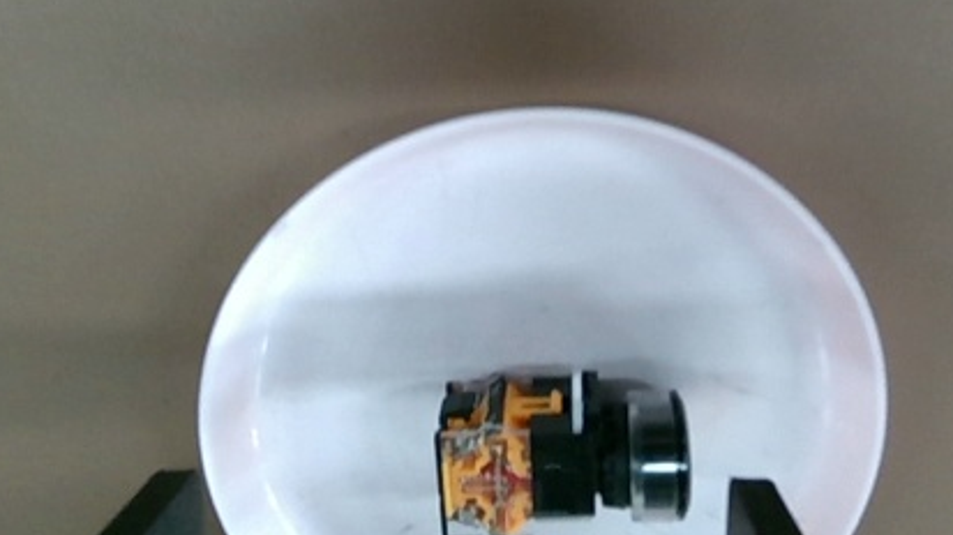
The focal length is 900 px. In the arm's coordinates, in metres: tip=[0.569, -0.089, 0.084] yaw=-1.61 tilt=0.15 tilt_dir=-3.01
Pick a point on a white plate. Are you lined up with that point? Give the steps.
White plate: at (610, 245)
Where the gripper would land: (481, 308)
Gap right in the image ≈ 0.035 m
Gap up in the image ≈ 0.018 m
Image right, in the arm's axes = (cos(yaw), sin(yaw)) = (cos(-1.61), sin(-1.61)) = (-0.039, -0.999)
Image up, in the arm's axes = (-sin(yaw), cos(yaw)) = (0.999, -0.039)
Move = gap right × image right + gap up × image up = 0.035 × (-0.039, -0.999) + 0.018 × (0.999, -0.039) = (0.017, -0.036) m
Target = tip + move = (0.569, -0.089) + (0.017, -0.036) = (0.586, -0.125) m
Distance to move = √(0.017² + (-0.036)²) = 0.040 m
Lined up (within 0.02 m)? 0.040 ≥ 0.02, so no
